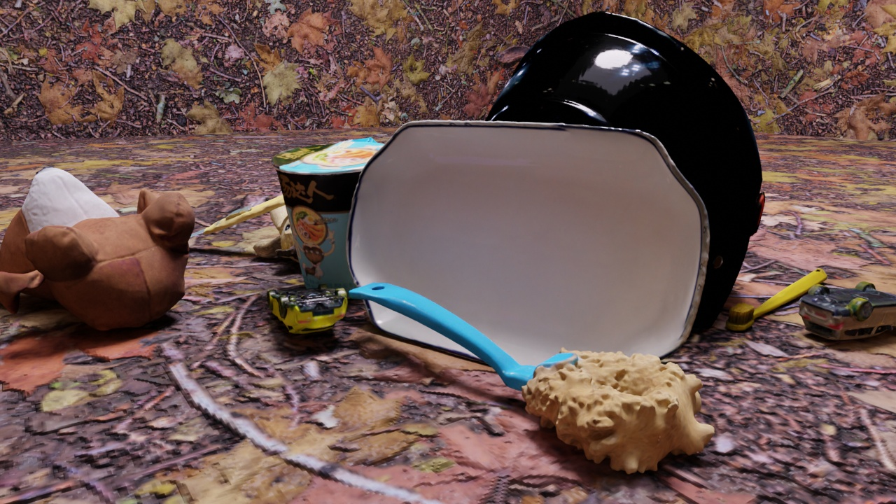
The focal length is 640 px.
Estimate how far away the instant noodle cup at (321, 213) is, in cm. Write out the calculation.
Edges: (348, 140), (348, 289)
Real size parallel to the image plane ≈ 13.1 cm
Size in pixels = 289 - 140 = 149 px
Distance from the camera = focal length * real size / size in pixels = 640 * 13.1 / 149 = 56.3 cm
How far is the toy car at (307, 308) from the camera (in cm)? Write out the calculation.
Edges: (269, 305), (348, 303)
Real size parallel to the image plane ≈ 6.0 cm
Size in pixels = sqrt((348 - 269)^2 + (305 - 303)^2) = 79 px
Distance from the camera = focal length * real size / size in pixels = 640 * 6.0 / 79 = 48.6 cm
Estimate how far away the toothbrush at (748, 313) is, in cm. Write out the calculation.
Edges: (725, 326), (823, 270)
Real size parallel to the image plane ≈ 9.6 cm
Size in pixels = sqrt((823 - 725)^2 + (326 - 270)^2) = 113 px
Distance from the camera = focal length * real size / size in pixels = 640 * 9.6 / 113 = 54.4 cm
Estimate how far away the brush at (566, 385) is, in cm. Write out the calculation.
Edges: (348, 291), (702, 388)
Real size parallel to the image plane ≈ 22.0 cm
Size in pixels = sqrt((702 - 348)^2 + (388 - 291)^2) = 367 px
Distance from the camera = focal length * real size / size in pixels = 640 * 22.0 / 367 = 38.4 cm
